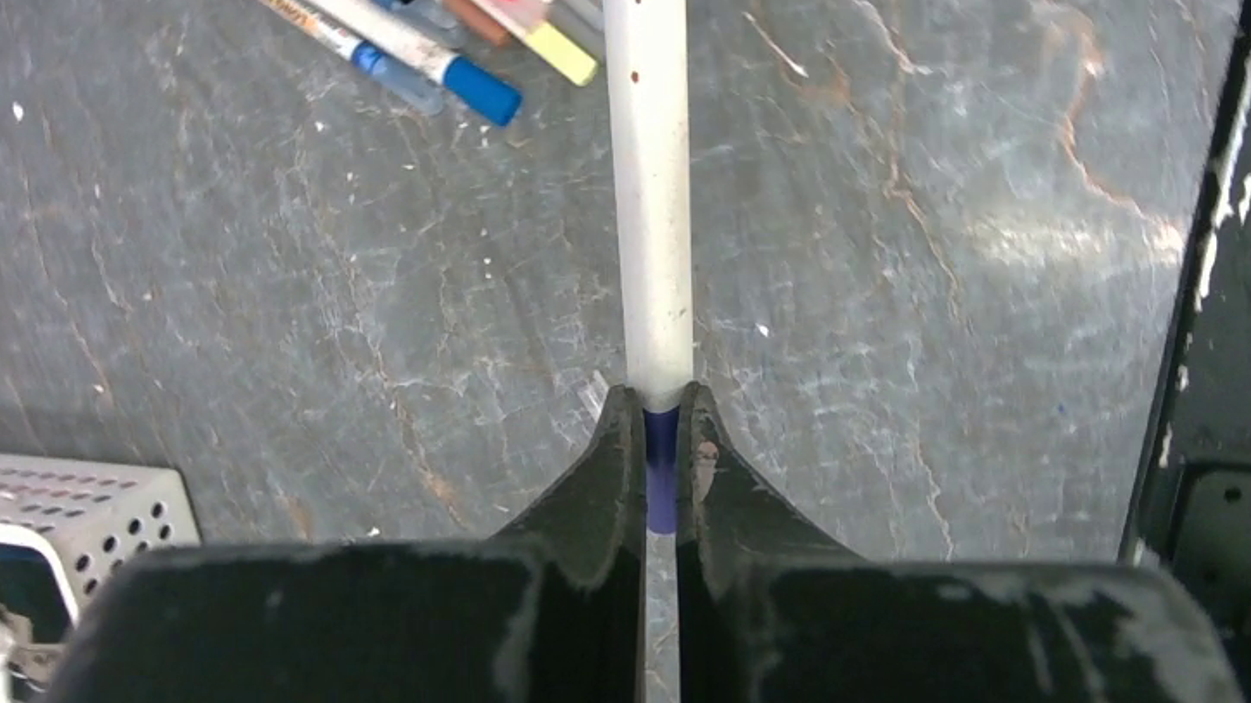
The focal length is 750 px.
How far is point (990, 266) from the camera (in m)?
0.300
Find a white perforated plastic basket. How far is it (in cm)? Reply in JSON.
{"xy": [90, 513], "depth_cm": 38.9}
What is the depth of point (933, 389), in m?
0.322
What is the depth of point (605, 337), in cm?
34.9
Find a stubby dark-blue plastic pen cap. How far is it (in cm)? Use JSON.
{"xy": [482, 90], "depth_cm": 31.1}
